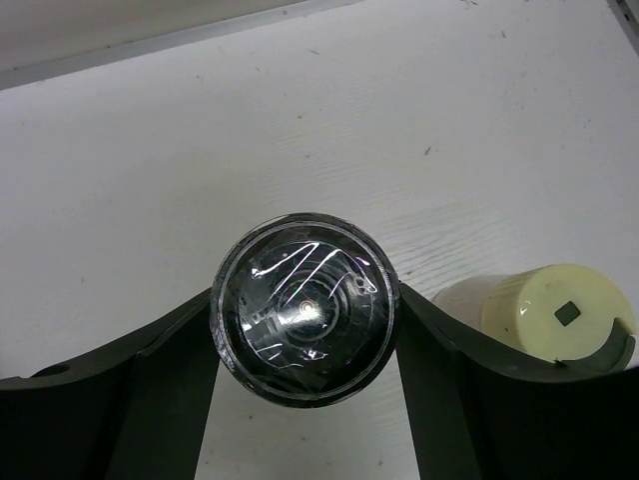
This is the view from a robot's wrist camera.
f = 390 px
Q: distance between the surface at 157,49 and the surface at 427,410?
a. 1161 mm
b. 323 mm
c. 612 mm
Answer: b.
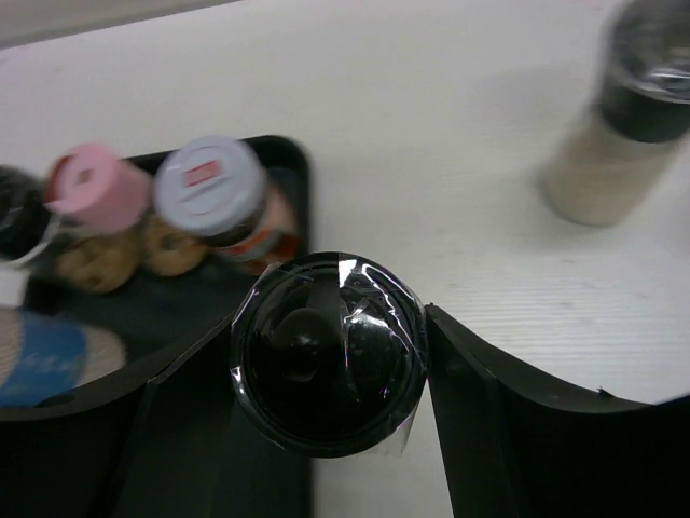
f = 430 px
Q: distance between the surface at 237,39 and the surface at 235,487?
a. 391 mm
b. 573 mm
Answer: a.
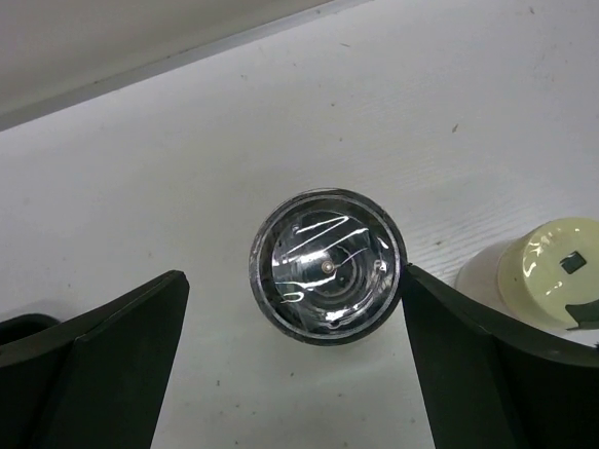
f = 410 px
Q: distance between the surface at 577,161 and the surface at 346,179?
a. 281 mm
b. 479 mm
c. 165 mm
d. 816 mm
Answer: c.
